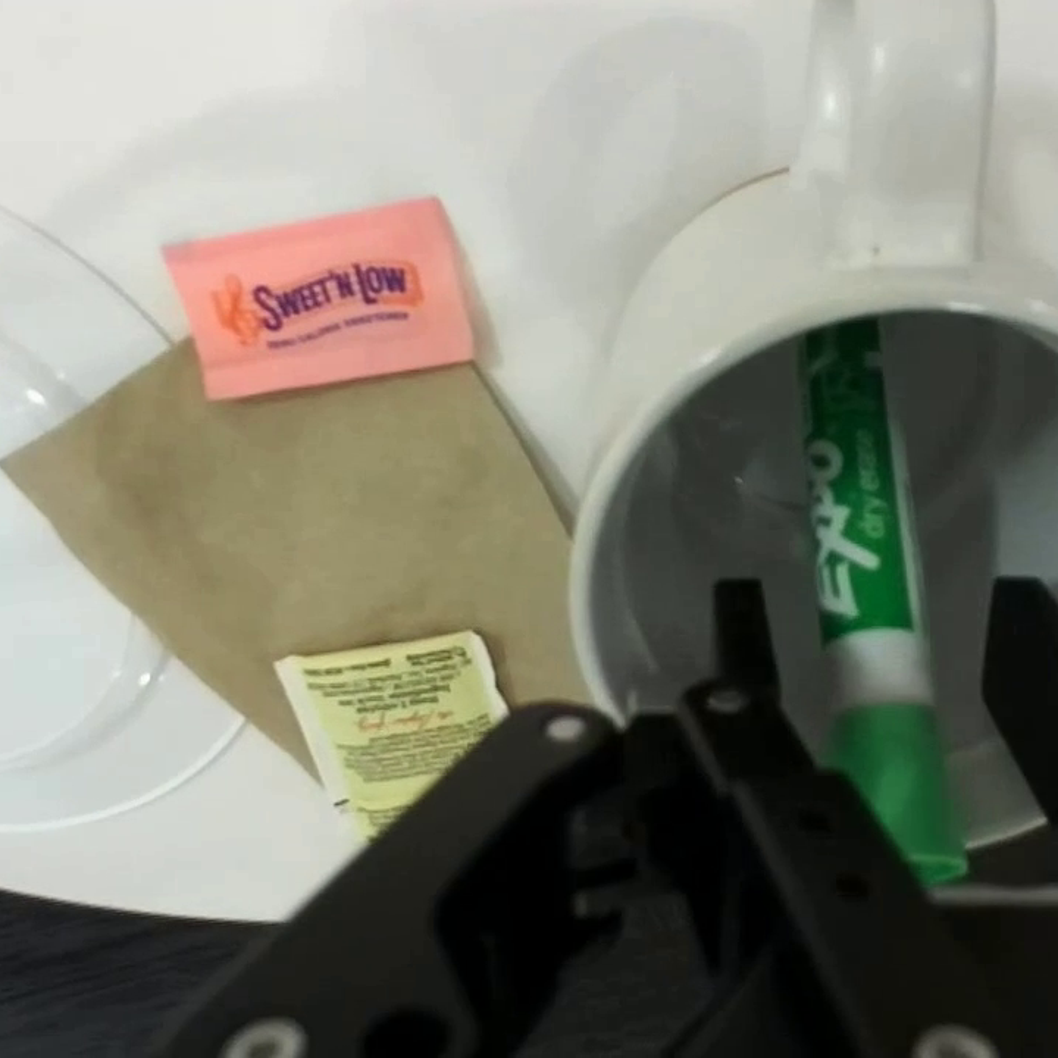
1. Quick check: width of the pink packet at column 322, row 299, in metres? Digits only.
0.034
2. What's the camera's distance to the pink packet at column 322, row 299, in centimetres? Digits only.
23.3
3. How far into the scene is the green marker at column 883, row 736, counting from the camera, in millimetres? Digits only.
157
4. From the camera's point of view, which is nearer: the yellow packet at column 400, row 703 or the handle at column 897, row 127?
handle
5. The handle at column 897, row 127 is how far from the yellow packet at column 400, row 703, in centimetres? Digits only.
20.5
